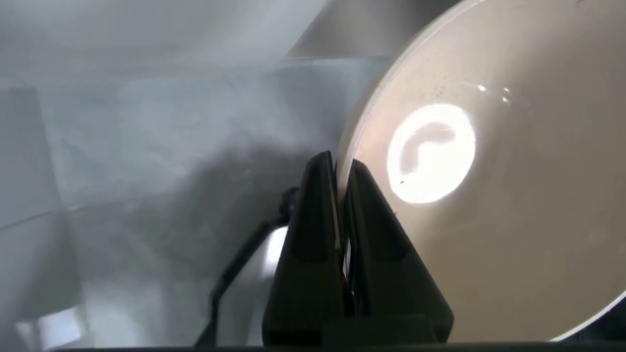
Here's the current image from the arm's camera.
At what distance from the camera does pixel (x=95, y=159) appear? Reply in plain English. From where the picture was taken, pixel (x=95, y=159) is about 24.3 inches away.
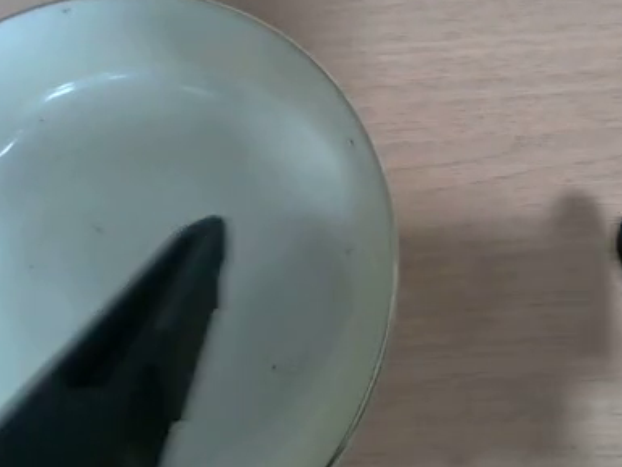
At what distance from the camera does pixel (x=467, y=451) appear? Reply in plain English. From where the picture was taken, pixel (x=467, y=451) is about 5.4 inches away.
